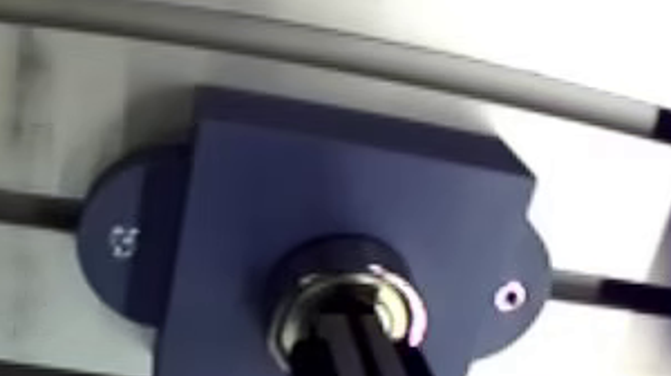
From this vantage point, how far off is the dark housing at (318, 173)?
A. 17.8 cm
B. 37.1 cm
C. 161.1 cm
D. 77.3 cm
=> A
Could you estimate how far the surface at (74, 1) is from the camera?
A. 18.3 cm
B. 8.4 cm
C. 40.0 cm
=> A
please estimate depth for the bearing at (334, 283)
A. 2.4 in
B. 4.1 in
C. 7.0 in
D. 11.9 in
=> C
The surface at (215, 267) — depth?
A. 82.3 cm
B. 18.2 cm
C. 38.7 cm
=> B
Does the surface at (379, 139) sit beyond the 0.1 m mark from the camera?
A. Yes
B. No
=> A
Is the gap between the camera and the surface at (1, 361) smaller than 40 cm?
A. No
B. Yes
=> B
